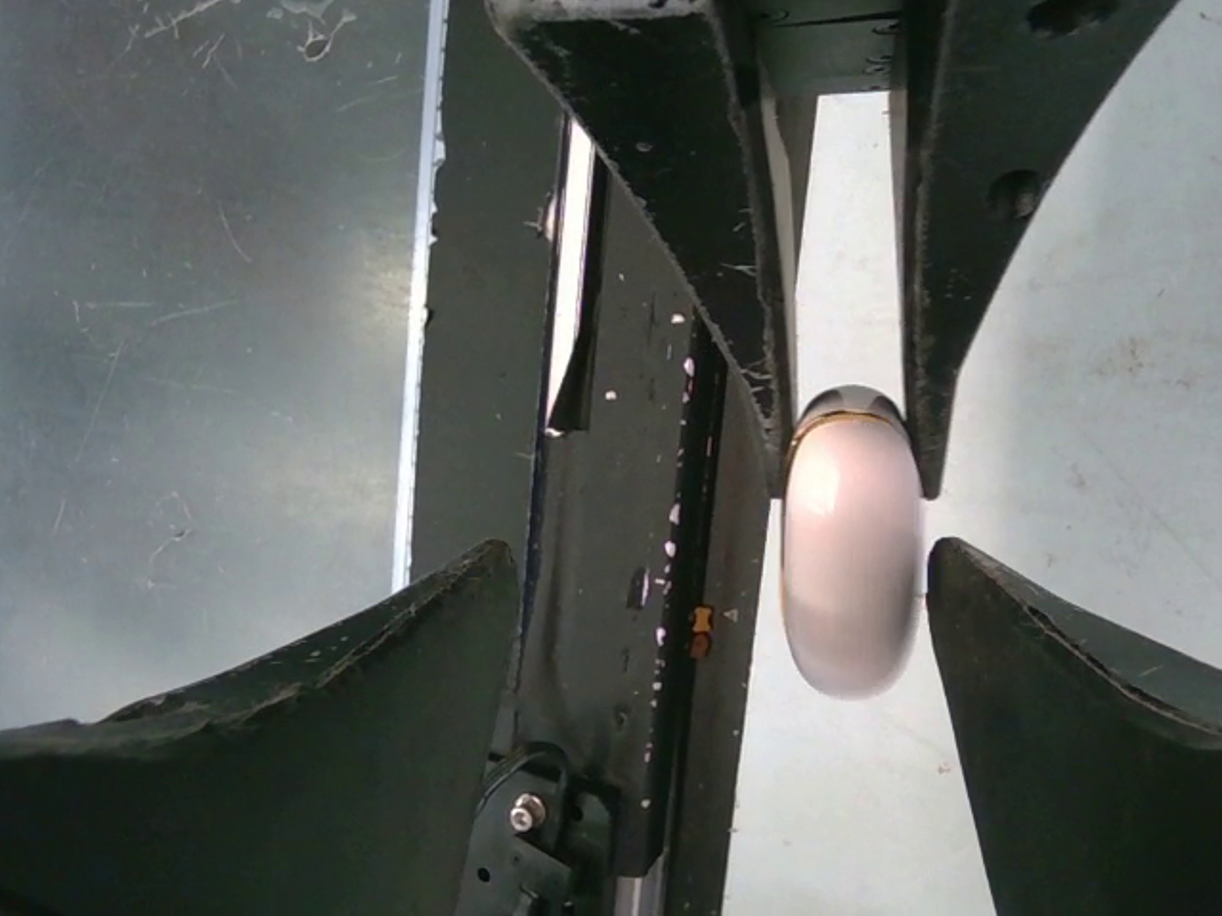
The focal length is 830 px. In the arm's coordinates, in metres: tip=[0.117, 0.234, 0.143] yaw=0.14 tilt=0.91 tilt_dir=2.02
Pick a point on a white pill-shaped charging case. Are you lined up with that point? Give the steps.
White pill-shaped charging case: at (853, 494)
Where the gripper would land if lowered vertically: (870, 496)
Offset right in the picture: about 0.026 m (measured in the arm's xy plane; from this camera angle, the point appears left of the landing spot)
Offset up in the picture: about 0.012 m
Picture right, in the arm's axes = (cos(yaw), sin(yaw)) = (cos(0.14), sin(0.14)) = (0.990, 0.140)
Picture up, in the arm's axes = (-sin(yaw), cos(yaw)) = (-0.140, 0.990)
Move = offset right * picture right + offset up * picture up = 0.026 * (0.990, 0.140) + 0.012 * (-0.140, 0.990) = (0.024, 0.016) m
Target = tip + move = (0.117, 0.234) + (0.024, 0.016) = (0.141, 0.250) m
Distance to move = sqrt(0.024^2 + 0.016^2) = 0.029 m
Lined up (within 0.02 m)? 0.029 >= 0.02, so no
